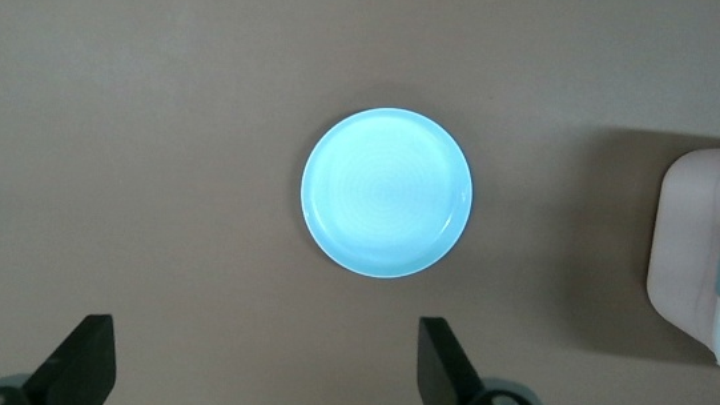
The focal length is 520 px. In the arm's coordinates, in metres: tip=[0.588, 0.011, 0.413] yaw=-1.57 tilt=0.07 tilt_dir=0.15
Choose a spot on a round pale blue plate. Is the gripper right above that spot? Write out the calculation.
Round pale blue plate: at (387, 177)
Going straight down, the gripper lands at: (294, 200)
Gap right in the picture ≈ 0.105 m
Gap up in the picture ≈ 0.024 m
Picture right, in the arm's axes = (cos(yaw), sin(yaw)) = (cos(-1.57), sin(-1.57)) = (0.001, -1.000)
Picture up, in the arm's axes = (-sin(yaw), cos(yaw)) = (1.000, 0.001)
Move = gap right * picture right + gap up * picture up = 0.105 * (0.001, -1.000) + 0.024 * (1.000, 0.001) = (0.024, -0.105) m
New position = tip + move = (0.588, 0.011) + (0.024, -0.105) = (0.612, -0.094) m
Length of the move = sqrt(0.024^2 + (-0.105)^2) = 0.108 m
Lined up (within 0.02 m)? 0.108 >= 0.02, so no
